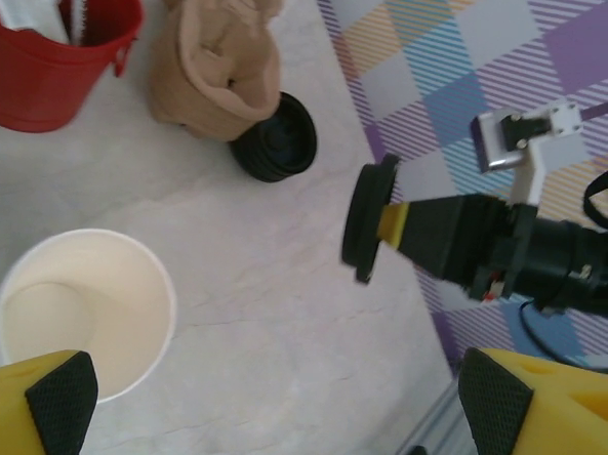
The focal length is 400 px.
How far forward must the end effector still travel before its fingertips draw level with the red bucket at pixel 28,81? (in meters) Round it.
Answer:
0.20 meters forward.
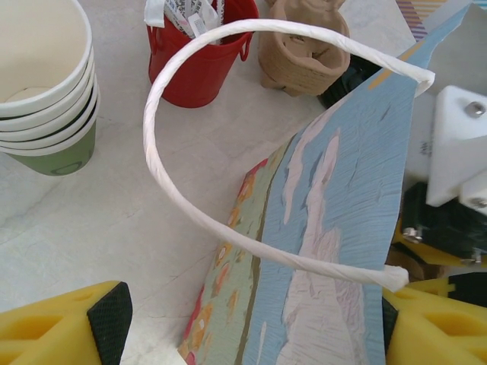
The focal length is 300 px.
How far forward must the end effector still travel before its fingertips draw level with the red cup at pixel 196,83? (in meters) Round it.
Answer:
0.27 meters forward.
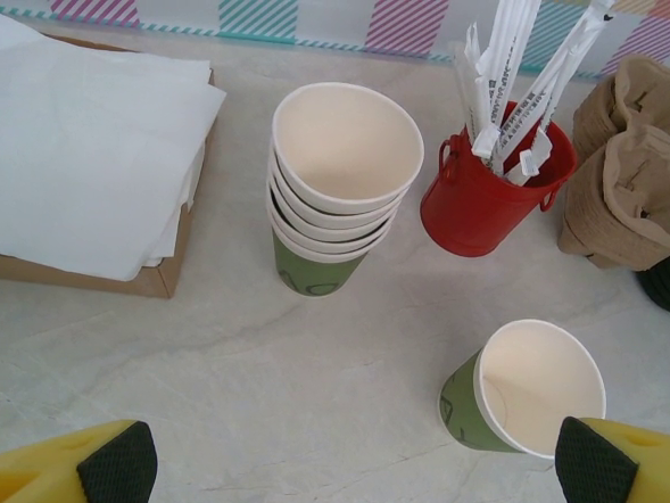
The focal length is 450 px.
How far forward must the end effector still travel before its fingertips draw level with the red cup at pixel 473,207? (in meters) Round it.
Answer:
0.30 meters forward.
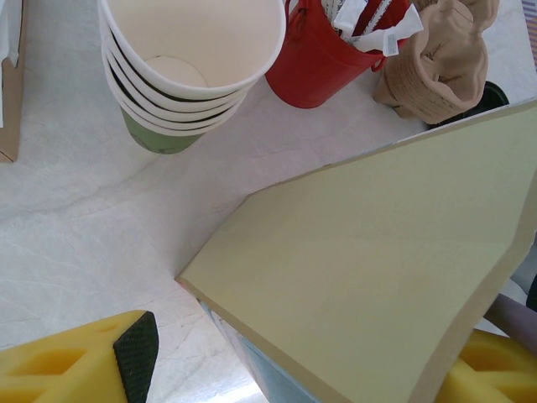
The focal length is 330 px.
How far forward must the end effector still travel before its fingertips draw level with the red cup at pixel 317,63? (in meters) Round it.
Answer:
0.25 meters forward.
